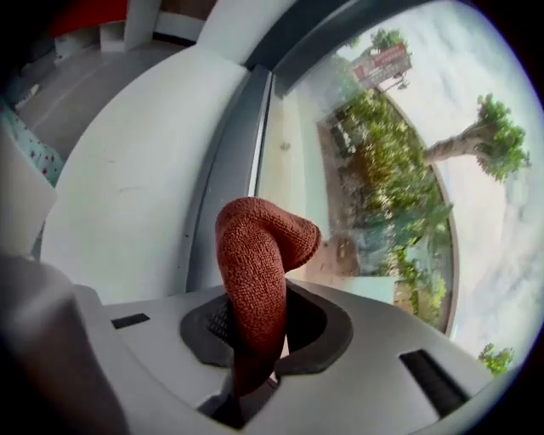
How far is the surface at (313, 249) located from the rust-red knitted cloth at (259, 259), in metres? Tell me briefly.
About 0.039m.

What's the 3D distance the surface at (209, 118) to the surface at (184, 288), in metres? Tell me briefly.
That's roughly 0.362m.

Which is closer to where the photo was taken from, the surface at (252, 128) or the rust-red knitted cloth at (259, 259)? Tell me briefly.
The rust-red knitted cloth at (259, 259).

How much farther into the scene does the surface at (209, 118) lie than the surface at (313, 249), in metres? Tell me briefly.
Estimated 0.164m.

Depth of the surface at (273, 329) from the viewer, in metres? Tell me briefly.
Approximately 0.066m.

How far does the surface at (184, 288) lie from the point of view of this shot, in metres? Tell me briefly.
I'd say 0.169m.

